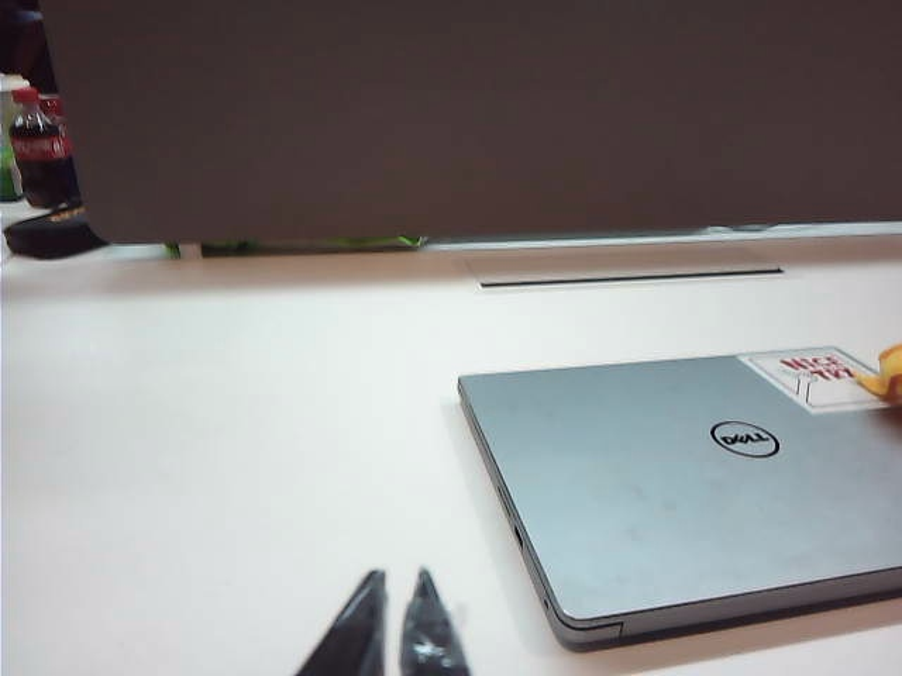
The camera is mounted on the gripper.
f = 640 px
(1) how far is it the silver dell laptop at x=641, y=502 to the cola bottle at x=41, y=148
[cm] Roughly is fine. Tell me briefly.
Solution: roughly 91 cm
